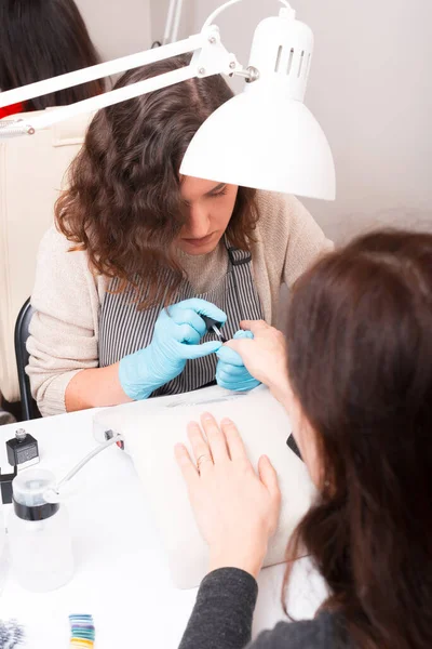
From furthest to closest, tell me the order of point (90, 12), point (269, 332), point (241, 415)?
1. point (90, 12)
2. point (269, 332)
3. point (241, 415)

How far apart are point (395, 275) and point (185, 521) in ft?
1.43

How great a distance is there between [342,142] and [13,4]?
3.03 ft

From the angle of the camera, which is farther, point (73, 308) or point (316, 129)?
point (73, 308)

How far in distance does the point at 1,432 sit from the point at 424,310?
2.63 ft

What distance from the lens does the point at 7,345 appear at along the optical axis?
162 centimetres

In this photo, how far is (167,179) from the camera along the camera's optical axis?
1.04 meters

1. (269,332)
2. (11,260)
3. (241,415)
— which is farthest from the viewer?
(11,260)

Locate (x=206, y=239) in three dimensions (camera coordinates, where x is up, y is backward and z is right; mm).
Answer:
(161, -1203, -17)

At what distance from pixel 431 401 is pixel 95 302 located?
850mm

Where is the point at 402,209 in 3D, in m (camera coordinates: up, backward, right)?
(0.16, -0.89, 0.26)

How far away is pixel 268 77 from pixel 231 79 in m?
1.59

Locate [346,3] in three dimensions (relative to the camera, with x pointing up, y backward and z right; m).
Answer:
(0.80, -1.58, 0.32)

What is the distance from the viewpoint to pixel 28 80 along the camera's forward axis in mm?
1717

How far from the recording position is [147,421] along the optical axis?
93 centimetres

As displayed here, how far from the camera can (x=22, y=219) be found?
5.07 ft

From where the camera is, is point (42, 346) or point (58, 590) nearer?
point (58, 590)

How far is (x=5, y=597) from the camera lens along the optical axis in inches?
30.8

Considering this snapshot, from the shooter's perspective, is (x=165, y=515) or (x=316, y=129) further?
(x=165, y=515)

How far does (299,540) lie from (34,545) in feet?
1.10

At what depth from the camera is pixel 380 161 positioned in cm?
159

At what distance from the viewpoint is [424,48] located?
138 centimetres

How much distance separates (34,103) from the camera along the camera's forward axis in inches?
68.5
